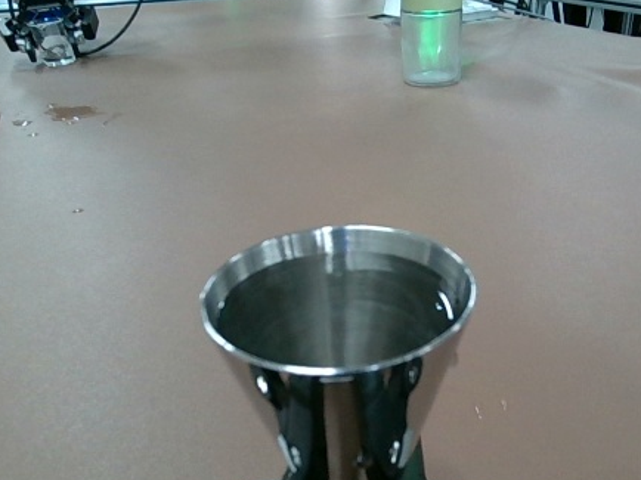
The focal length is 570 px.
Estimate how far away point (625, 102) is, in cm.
60.1
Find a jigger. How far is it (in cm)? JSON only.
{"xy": [340, 321], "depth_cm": 11.8}
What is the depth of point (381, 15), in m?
1.238
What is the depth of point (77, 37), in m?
0.854
